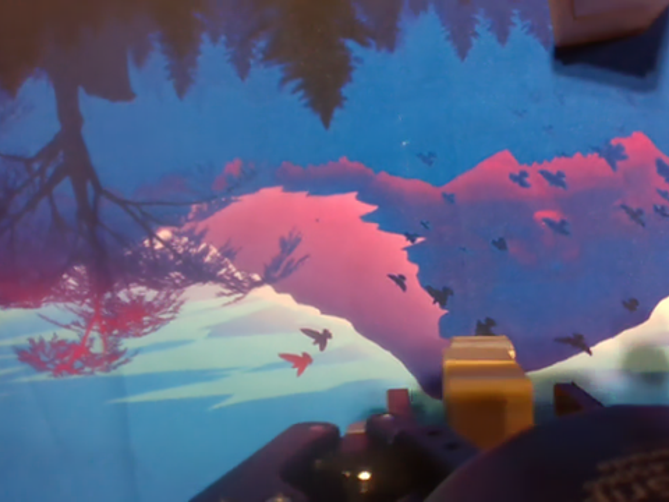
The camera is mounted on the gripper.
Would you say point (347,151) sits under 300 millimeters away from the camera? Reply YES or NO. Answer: NO
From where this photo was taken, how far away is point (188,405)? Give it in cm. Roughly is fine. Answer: 40 centimeters
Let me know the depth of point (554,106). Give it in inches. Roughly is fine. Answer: 14 inches
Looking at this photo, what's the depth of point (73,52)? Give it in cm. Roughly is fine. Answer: 40 centimeters
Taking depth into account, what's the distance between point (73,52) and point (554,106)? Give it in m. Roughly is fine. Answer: 0.29 meters
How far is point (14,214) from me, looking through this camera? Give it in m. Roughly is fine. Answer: 0.41 meters
